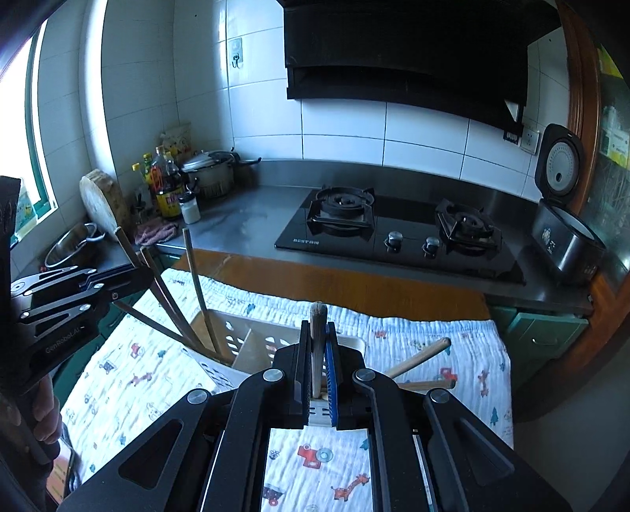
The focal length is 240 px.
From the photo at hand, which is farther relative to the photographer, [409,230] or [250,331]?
[409,230]

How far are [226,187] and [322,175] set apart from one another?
15.97 inches

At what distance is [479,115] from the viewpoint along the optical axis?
57.9 centimetres

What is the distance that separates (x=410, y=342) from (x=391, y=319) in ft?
0.185

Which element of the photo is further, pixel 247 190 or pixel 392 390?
pixel 247 190

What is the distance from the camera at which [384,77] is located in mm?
614

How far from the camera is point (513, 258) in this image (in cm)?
59.1

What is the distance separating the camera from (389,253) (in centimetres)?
62.3

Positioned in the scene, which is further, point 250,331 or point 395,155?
point 395,155

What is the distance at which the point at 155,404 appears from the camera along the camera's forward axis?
0.931ft

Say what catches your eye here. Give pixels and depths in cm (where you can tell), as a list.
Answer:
- cloth (433, 335): 39.0 cm
- holder (244, 339)
- leaning chopsticks (197, 284): 25.2 cm

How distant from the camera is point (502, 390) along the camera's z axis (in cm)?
28.1

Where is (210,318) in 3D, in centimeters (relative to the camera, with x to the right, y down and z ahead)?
(-12.5, 6.1, 27.0)

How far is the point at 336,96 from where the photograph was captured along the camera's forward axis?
69.8cm

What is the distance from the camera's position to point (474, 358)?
1.115 ft

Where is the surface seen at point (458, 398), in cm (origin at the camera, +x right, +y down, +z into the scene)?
(22.5, 20.3, 28.9)

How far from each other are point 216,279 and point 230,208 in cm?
42.2

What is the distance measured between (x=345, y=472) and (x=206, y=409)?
0.281 m
